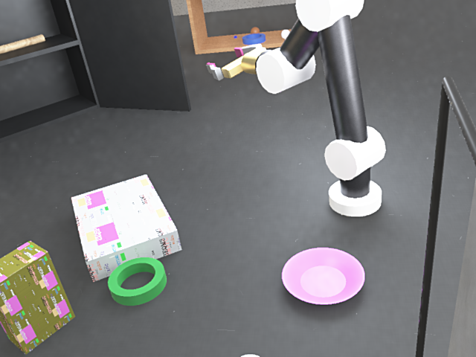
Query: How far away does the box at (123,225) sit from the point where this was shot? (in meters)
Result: The distance between the lens and the box at (123,225) is 1.028 meters.
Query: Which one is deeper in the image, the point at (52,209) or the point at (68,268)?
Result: Out of the point at (68,268) and the point at (52,209), the one further from the camera is the point at (52,209).
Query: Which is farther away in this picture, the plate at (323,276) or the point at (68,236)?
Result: Comparing how far the plate at (323,276) and the point at (68,236) are from the camera, the farther is the point at (68,236).
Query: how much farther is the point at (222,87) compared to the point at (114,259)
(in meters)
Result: The depth gap between the point at (114,259) and the farther point at (222,87) is 0.899 meters.
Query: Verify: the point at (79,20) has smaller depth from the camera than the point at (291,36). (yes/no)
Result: No
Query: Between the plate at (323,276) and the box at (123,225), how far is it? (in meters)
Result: In the real scene, the box at (123,225) and the plate at (323,276) are separated by 0.437 meters, point to point.
